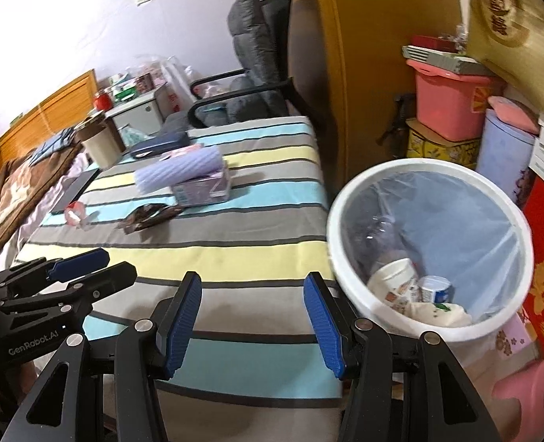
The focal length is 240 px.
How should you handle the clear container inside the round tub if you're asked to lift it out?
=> Grip it gently to avoid crushing it.
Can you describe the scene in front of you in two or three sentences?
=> I see a cluttered room with a striped surface in the middle, where a few small items lie, including a lavender one. To the right is a round white tub with several things in it, and behind are a dark office-style chair and some stacked containers. Black gripper parts show along the bottom and left edges.
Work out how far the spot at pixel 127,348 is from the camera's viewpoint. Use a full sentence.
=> Relative to the camera, the spot at pixel 127,348 sits at a depth of 6.0 centimetres.
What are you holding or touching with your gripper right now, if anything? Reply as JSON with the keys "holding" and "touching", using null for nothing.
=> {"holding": null, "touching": null}
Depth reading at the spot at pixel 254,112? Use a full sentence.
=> In camera coordinates, the spot at pixel 254,112 has a depth of 61.6 centimetres.
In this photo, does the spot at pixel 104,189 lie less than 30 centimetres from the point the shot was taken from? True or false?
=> False.
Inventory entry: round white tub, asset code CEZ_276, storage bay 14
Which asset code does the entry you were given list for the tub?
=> CEZ_276
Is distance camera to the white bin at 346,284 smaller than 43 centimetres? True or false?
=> True.
